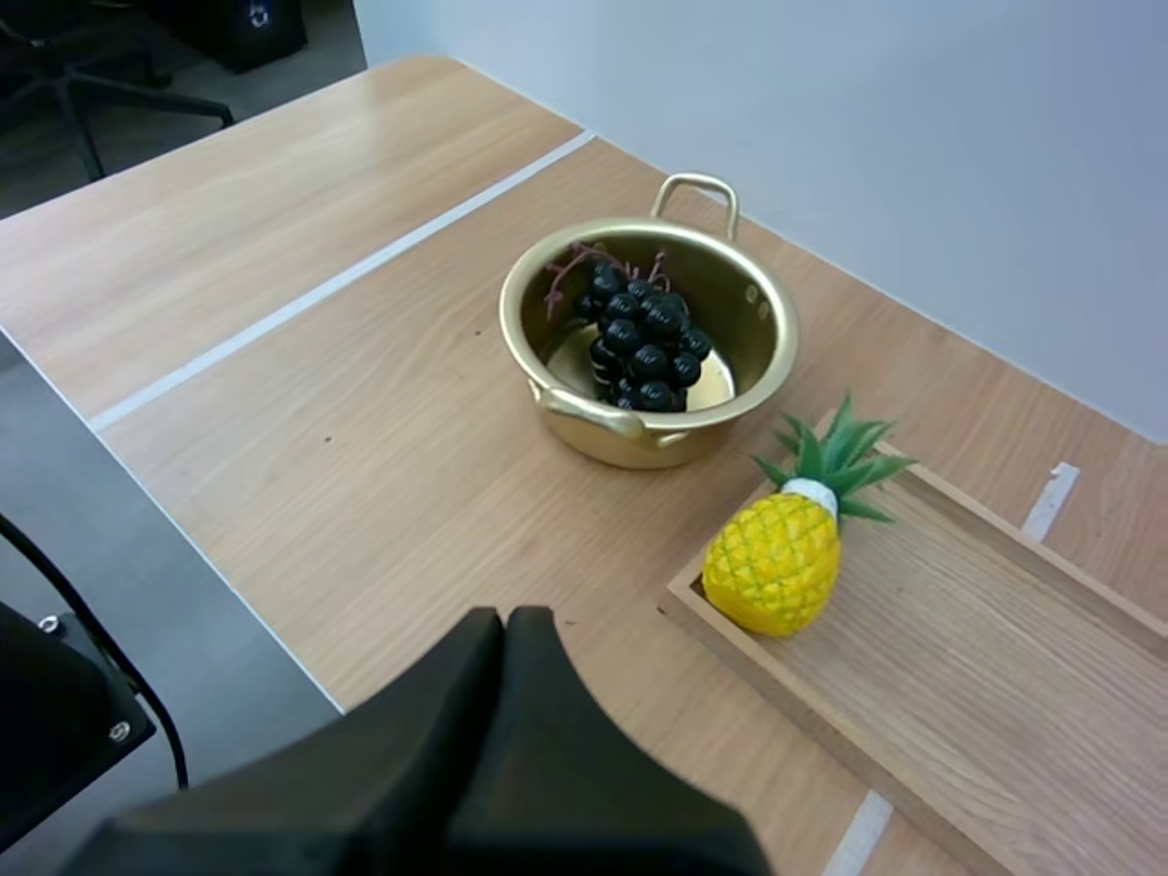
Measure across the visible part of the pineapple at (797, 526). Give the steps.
Actual size: about 11.8 cm
Edges: (733, 619), (870, 422)
Size in the image = sqrt((870 - 733)^2 + (619 - 422)^2) = 240 px
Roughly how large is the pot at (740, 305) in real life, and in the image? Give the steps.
Actual size: about 15.9 cm
Edges: (599, 219), (710, 449)
Size in the image = sqrt((710 - 599)^2 + (449 - 219)^2) = 255 px
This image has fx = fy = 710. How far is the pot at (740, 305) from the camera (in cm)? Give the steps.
Depth = focal length * actual size / size in the image = 710 * 15.9 / 255 = 44.3 cm
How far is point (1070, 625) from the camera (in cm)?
36.3
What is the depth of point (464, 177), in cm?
57.4
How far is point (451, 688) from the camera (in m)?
0.083
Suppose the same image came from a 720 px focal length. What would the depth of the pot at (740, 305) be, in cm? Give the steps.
Depth = focal length * actual size / size in the image = 720 * 15.9 / 255 = 44.9 cm
